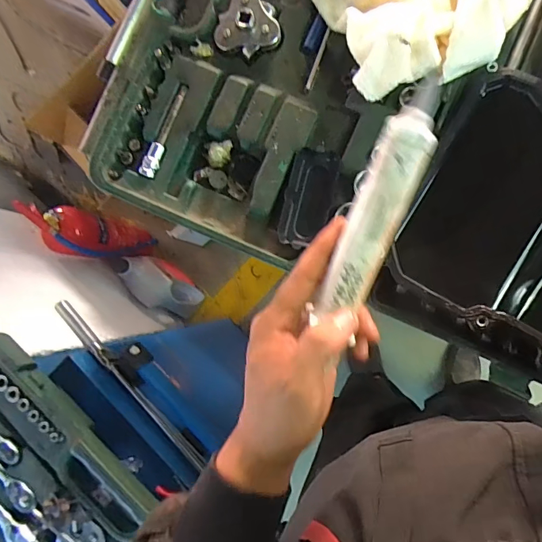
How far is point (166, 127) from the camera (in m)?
0.49
